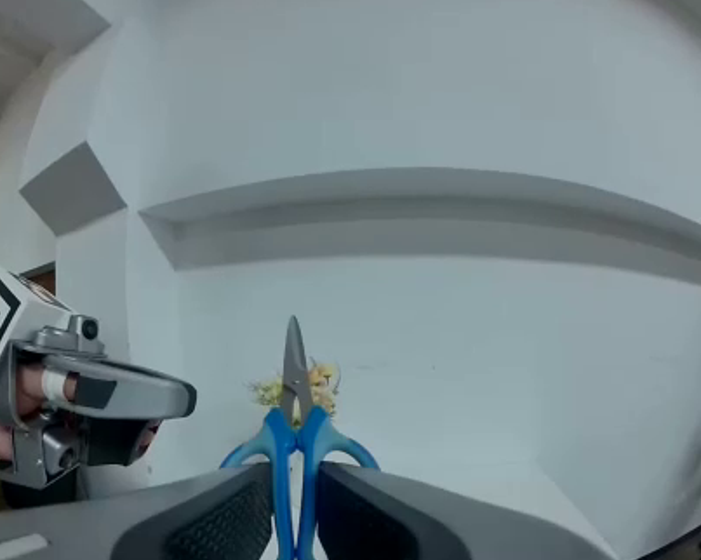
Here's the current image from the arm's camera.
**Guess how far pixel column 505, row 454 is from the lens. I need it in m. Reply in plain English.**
The range from the camera to pixel column 505, row 454 is 0.608 meters.

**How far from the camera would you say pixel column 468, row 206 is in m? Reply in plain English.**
The z-distance from the camera to pixel column 468, row 206 is 0.691 meters.

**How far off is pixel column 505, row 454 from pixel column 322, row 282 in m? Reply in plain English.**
As the crow flies, pixel column 322, row 282 to pixel column 505, row 454 is 0.715 meters.

